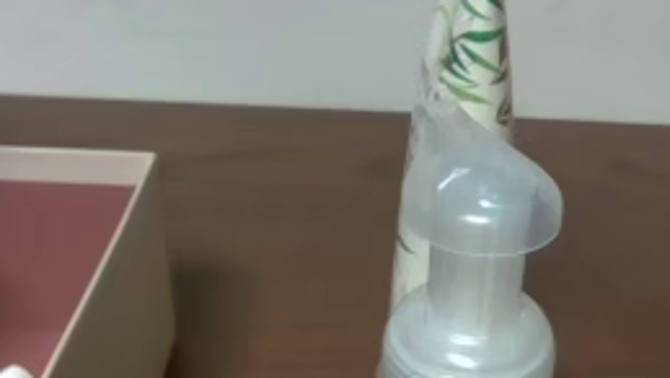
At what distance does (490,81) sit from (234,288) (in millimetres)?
217

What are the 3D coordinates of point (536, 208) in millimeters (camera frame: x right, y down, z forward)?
(42, 4, 171)

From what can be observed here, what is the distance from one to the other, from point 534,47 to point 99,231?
343 millimetres

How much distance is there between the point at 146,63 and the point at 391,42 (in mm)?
171

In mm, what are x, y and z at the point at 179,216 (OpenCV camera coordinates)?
(-84, 16, 494)

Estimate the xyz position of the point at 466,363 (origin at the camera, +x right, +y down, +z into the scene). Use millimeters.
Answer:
(29, 38, 181)

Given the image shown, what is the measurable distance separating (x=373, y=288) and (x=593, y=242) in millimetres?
134

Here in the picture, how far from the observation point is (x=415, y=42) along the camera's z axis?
0.591m

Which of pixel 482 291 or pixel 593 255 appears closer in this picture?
pixel 482 291

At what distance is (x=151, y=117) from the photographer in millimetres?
607

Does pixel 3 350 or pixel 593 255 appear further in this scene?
pixel 593 255

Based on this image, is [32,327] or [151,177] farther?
[32,327]

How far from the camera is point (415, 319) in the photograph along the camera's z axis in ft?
0.624

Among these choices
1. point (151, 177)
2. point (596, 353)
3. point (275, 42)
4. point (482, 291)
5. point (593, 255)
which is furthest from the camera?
point (275, 42)

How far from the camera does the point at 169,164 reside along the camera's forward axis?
54.9 centimetres

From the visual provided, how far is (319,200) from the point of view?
1.667 feet

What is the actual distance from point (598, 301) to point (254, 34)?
31.0 centimetres

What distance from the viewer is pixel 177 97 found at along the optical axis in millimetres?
629

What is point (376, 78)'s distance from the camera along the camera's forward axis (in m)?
0.607

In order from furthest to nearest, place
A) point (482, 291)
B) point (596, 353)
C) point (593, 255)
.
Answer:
point (593, 255) → point (596, 353) → point (482, 291)

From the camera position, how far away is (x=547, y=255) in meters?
0.454

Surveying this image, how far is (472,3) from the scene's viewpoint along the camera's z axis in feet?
0.819
